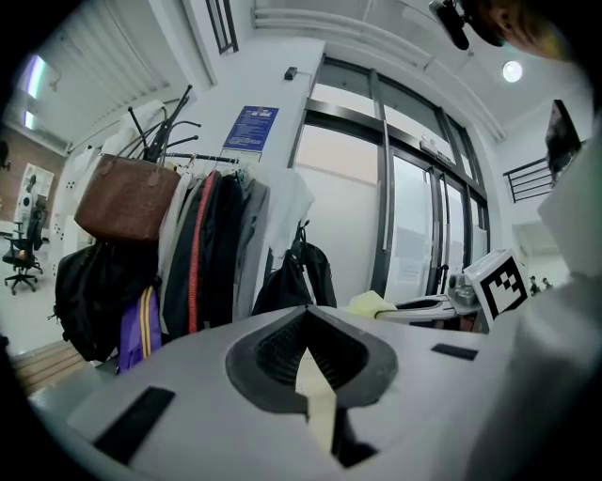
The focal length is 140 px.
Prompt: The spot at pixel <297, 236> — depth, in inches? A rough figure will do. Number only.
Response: 28

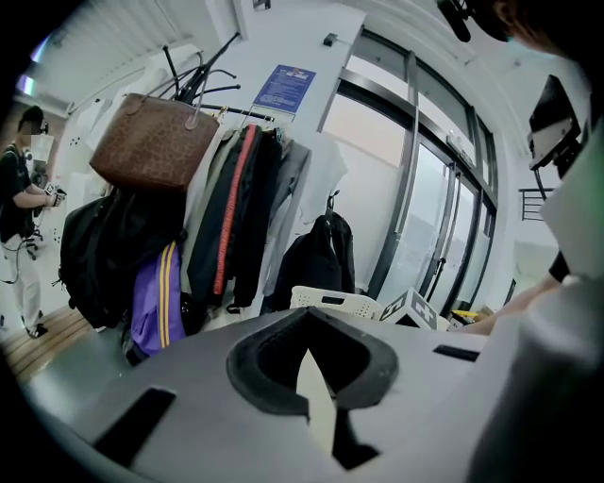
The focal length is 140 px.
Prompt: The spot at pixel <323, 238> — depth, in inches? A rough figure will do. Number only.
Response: 21

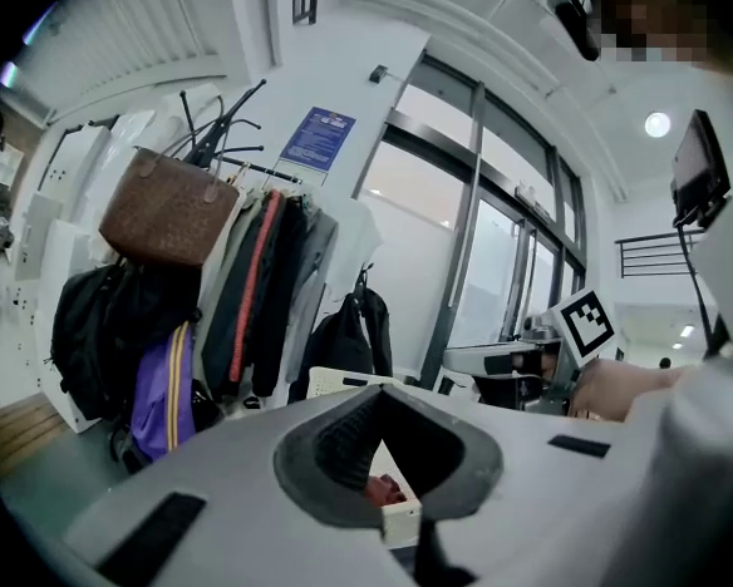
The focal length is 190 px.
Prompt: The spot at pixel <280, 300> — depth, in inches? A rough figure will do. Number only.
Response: 24

